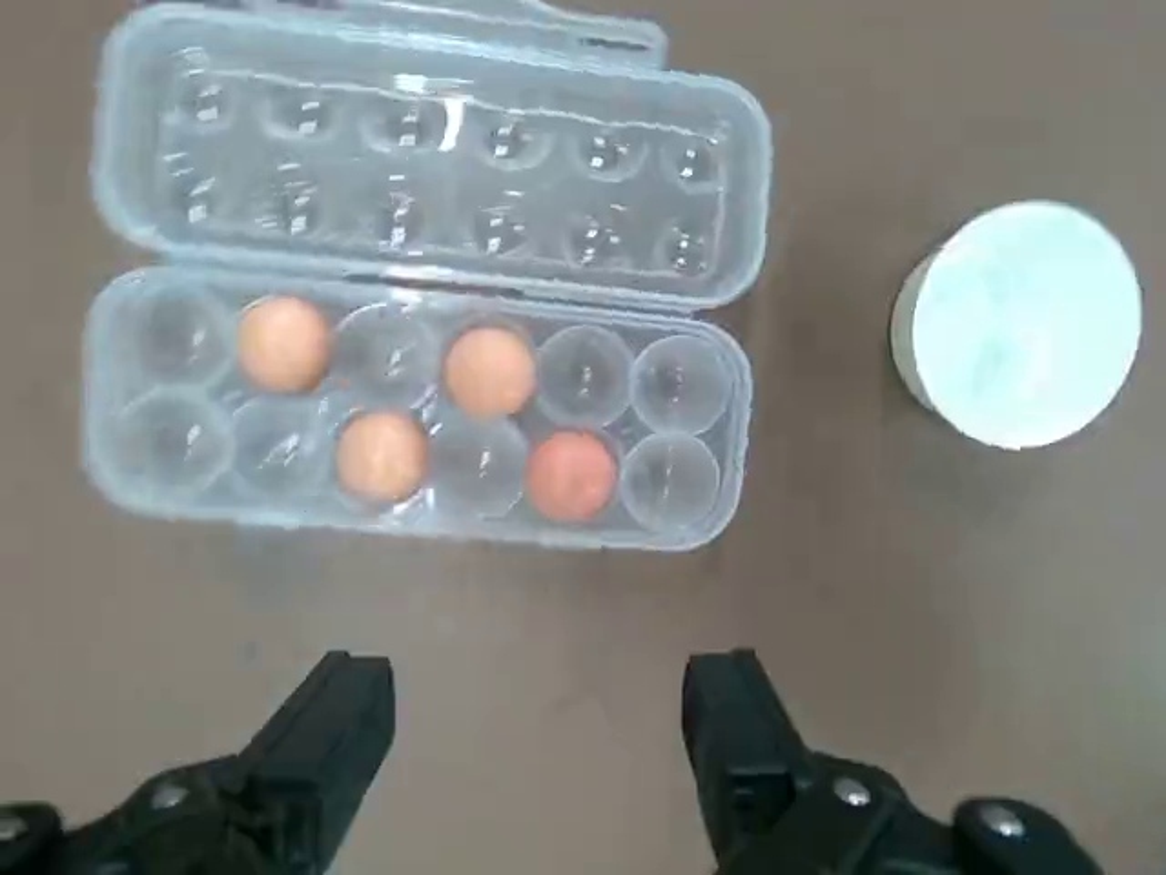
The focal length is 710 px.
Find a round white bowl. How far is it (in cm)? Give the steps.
Pixel: (1021, 325)
Edge pixels: (935, 413), (1113, 235)
Size in the image = √((1113 − 935)² + (413 − 235)²) = 252 px
Physical size ≈ 12.1 cm
Distance = focal length × physical size / size in the image = 710 × 12.1 / 252 = 34.1 cm
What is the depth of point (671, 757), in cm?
39.6
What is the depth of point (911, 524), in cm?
39.0
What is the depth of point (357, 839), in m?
0.386
